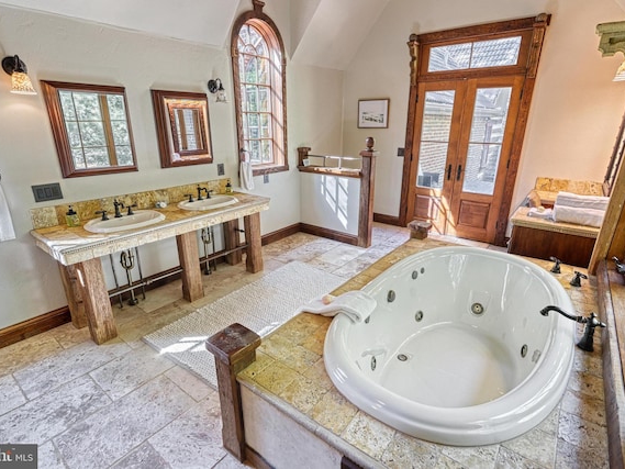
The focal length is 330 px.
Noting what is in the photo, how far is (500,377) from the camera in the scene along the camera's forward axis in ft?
6.59

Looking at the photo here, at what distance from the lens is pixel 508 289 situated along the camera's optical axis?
2.39 m

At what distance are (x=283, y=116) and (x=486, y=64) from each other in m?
2.47

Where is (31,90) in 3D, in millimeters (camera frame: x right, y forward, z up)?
(-1822, 2115, 933)

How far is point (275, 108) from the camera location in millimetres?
4075

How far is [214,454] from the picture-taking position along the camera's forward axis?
161 centimetres

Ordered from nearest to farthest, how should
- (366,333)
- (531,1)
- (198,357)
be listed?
(366,333), (198,357), (531,1)

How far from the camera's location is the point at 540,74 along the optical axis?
3.52 meters

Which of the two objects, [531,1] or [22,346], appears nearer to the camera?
[22,346]

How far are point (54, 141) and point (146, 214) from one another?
2.64 ft

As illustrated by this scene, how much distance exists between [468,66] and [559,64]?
92cm

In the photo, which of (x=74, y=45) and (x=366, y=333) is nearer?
(x=366, y=333)

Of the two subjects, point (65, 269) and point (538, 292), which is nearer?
point (538, 292)

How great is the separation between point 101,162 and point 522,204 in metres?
3.96

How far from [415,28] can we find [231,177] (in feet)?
9.92

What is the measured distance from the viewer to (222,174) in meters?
3.58

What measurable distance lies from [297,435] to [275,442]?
18cm

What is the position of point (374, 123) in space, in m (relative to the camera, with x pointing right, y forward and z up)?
(0.91, 4.83, 1.64)

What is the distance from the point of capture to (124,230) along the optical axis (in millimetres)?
2362

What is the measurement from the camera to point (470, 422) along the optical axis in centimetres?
109

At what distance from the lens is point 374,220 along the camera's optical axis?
5229mm

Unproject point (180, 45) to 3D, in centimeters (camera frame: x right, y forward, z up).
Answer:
(-119, 296, 171)

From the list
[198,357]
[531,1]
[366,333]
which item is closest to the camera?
[366,333]
